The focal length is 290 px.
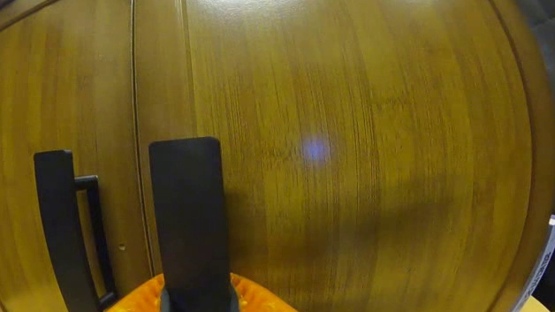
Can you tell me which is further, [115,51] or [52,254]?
[115,51]

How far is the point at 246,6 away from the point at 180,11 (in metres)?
0.040

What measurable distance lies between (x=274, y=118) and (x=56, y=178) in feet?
0.400

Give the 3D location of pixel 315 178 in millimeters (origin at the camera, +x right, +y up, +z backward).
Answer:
(20, -13, -147)

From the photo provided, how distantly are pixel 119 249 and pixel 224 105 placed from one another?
12.2 cm

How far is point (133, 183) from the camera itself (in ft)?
0.489

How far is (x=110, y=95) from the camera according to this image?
0.484ft

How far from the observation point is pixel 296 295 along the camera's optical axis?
0.151 m

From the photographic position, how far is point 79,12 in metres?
0.146

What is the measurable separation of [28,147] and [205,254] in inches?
6.77

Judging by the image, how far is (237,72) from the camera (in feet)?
0.476

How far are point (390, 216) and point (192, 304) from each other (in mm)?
112

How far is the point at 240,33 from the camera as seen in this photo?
144 mm

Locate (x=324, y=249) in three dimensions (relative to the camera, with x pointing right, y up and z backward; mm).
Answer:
(29, -58, -149)

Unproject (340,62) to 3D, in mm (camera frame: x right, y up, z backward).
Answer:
(37, 56, -144)

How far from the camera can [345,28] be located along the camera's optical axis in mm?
143

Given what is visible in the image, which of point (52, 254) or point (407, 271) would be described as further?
point (407, 271)

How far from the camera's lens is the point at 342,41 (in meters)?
0.143

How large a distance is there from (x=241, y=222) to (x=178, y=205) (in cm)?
5.1

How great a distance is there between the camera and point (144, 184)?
149 mm
